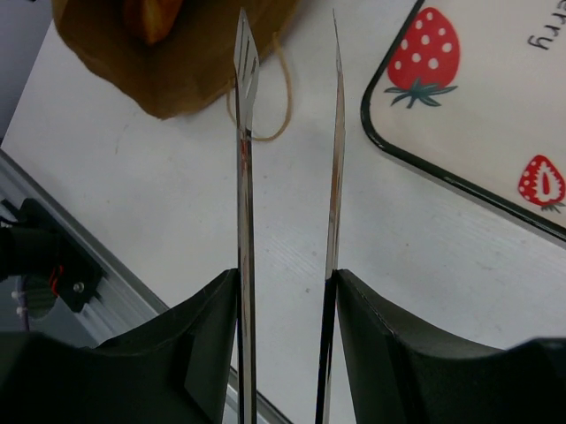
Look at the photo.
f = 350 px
**Which of the point at (79, 154) and the point at (313, 147) is the camera farther from?**
Farther: the point at (79, 154)

**Tell me: the point at (294, 337) or the point at (38, 200), which is nearer the camera?**
The point at (294, 337) is closest.

**Find the depth of the point at (269, 267). Measure in cm.**
It's 35.2 cm away.

**Say the depth of the point at (428, 232). Measure in cm.**
That's 29.2 cm.

**Camera distance of the point at (87, 327)? Measure in cm.**
I'd estimate 45.3 cm.

